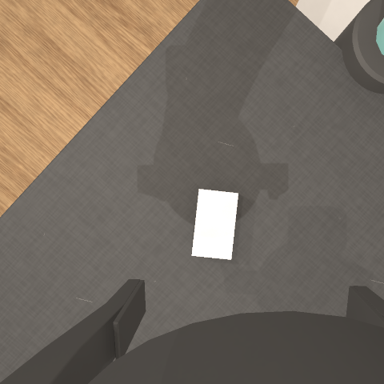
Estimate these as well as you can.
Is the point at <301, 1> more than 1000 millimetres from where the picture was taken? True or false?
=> false
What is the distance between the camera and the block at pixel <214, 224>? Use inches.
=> 8.6 inches
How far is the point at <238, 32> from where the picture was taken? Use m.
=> 0.236 metres
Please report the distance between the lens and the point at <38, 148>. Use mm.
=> 1058 millimetres
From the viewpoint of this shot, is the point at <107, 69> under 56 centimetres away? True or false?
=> false
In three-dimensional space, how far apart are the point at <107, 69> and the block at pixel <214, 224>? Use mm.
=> 1054 millimetres
